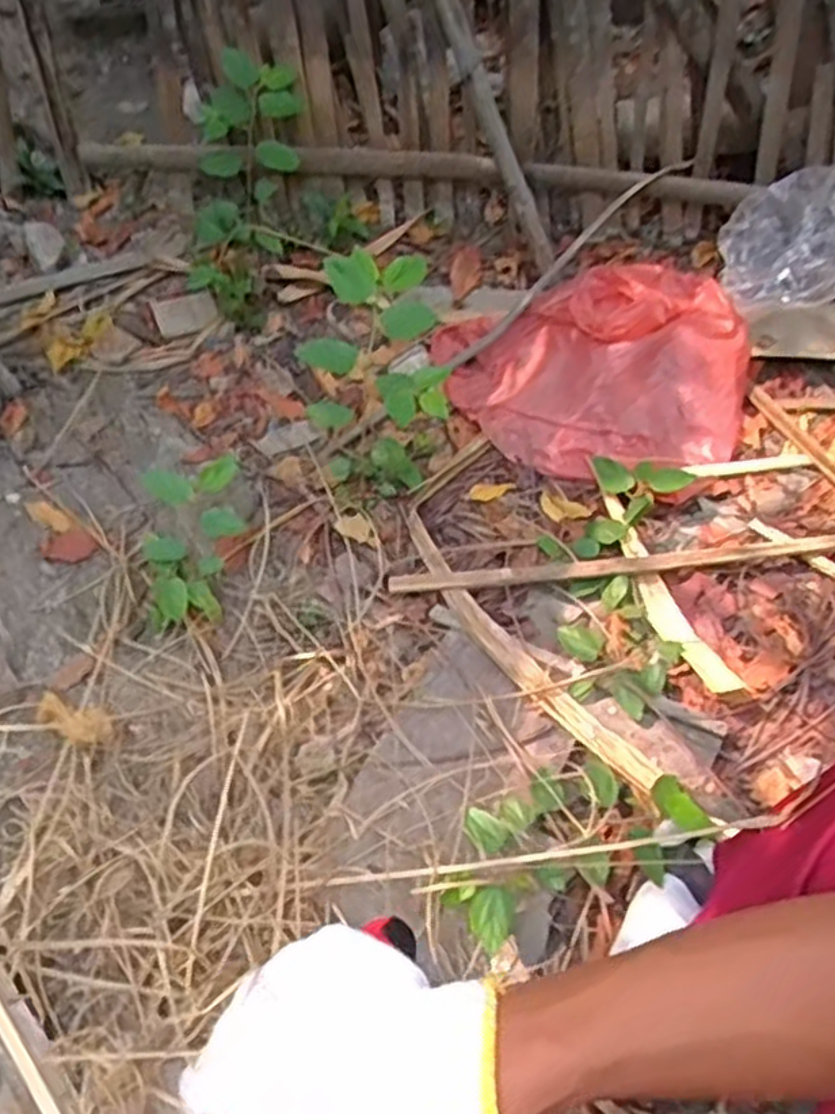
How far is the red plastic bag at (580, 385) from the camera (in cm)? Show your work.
Endpoints: (444, 385), (747, 385)
Actual size ≈ 38.9 cm
Size in pixels = 747 − 444 = 303 px
Focal length ≈ 900 px
Depth = focal length × actual size ÷ size in pixels = 900 × 38.9 ÷ 303 = 115.5 cm
